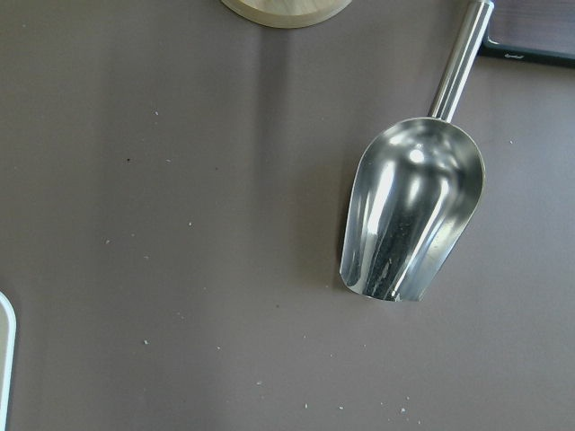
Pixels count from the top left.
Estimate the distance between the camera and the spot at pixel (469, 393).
approximately 35.1 centimeters
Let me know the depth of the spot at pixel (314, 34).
approximately 35.0 centimeters
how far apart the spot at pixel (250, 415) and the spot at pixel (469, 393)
approximately 18.5 centimeters
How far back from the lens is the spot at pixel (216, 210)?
approximately 33.7 centimeters
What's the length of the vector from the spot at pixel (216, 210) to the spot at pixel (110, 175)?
approximately 8.8 centimeters
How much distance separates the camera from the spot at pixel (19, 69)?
approximately 32.6 centimeters
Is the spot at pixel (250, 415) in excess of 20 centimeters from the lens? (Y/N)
Y
